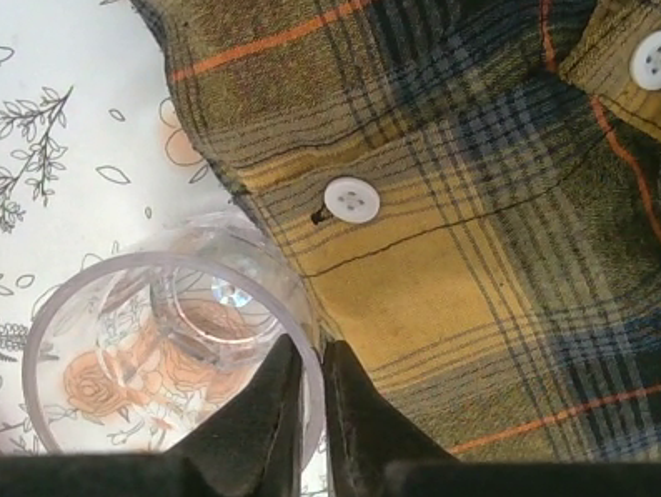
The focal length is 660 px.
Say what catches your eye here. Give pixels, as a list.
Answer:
- clear glass [157, 354]

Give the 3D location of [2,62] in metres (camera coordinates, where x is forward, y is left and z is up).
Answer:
(0.183, 0.092, 0.052)

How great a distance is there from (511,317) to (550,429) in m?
0.036

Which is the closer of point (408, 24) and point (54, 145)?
point (408, 24)

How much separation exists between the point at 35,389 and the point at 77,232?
0.059 meters

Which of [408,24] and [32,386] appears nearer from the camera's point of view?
[408,24]

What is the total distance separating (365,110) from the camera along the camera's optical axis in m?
0.138

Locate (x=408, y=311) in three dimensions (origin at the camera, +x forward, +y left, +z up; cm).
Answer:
(15.8, -1.9, -1.5)

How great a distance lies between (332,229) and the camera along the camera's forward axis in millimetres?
152

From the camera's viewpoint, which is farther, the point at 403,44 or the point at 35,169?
the point at 35,169

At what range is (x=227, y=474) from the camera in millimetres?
72

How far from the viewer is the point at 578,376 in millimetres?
163

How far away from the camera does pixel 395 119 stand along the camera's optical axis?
13.8cm

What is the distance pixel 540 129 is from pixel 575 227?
23 millimetres

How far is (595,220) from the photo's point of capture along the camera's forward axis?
14.6 cm

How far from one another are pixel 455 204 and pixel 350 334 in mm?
42

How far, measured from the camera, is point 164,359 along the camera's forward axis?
0.188 m

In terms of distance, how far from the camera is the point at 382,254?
15.2cm
